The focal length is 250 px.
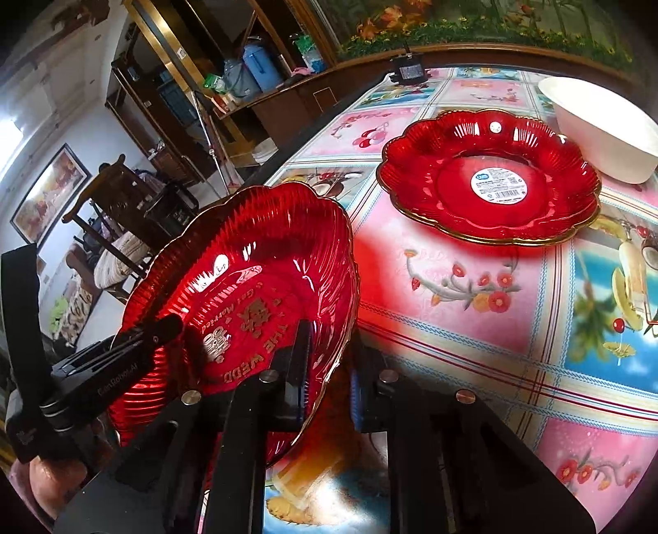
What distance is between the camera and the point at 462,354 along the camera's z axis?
9.7 centimetres

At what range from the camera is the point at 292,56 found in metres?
1.044

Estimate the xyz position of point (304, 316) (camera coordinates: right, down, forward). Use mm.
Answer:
(-13, 29, 148)

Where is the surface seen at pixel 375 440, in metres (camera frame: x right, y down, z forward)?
(0.022, 0.075, 0.090)

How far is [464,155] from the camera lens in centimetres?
17.2

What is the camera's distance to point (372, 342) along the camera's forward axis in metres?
0.121

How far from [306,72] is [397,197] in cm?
140.5

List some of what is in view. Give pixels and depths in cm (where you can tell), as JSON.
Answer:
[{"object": "table", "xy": [473, 329], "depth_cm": 10.2}, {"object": "round sticker", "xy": [490, 177], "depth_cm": 14.8}, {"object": "white bowl", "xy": [605, 127]}, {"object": "tilted red wedding plate", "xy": [247, 296], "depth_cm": 18.0}]

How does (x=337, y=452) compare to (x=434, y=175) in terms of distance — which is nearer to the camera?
(x=337, y=452)

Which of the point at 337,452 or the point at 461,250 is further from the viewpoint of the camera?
the point at 461,250

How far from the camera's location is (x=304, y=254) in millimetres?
166

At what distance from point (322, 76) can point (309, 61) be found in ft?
0.405

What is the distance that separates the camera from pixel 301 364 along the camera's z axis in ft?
0.274

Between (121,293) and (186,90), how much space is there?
1716mm

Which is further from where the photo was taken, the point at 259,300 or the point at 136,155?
the point at 136,155

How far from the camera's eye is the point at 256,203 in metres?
0.182

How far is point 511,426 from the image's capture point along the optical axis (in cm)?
6.7

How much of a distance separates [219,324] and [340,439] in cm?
12.1
